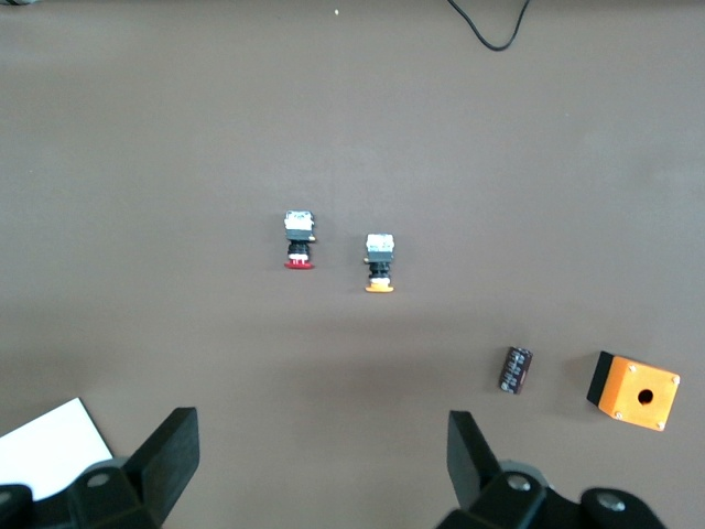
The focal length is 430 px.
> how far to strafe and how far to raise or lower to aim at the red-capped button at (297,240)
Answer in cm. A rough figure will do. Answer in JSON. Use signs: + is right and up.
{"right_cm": -6, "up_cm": 4}
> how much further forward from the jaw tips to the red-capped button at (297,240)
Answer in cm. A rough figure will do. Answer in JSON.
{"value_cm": 43}
